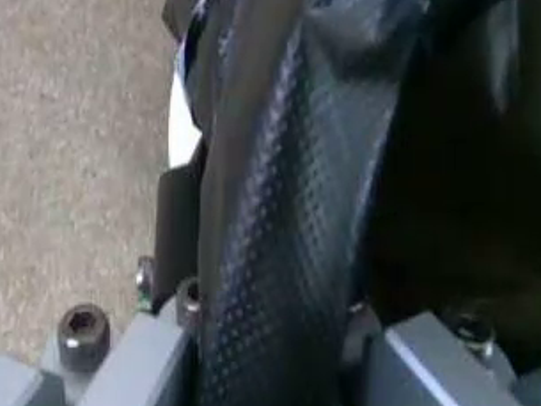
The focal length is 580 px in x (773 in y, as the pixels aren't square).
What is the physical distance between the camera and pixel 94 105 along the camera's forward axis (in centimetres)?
34.2

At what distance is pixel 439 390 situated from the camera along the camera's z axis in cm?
7.9

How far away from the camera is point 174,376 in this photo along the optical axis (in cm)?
8.2

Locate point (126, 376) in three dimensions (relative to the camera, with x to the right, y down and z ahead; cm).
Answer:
(-2.0, 1.8, 7.7)

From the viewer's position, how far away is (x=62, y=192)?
1.118 ft

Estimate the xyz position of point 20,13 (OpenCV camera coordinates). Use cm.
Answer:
(-14.7, -8.4, 31.5)

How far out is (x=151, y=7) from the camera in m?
0.35

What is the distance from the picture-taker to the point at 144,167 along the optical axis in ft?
1.18

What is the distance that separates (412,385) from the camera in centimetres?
8.3

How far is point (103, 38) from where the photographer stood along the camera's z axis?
339 mm

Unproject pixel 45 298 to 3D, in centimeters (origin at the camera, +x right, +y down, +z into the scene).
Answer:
(-14.1, 4.6, 34.5)

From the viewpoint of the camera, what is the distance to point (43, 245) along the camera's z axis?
340 millimetres
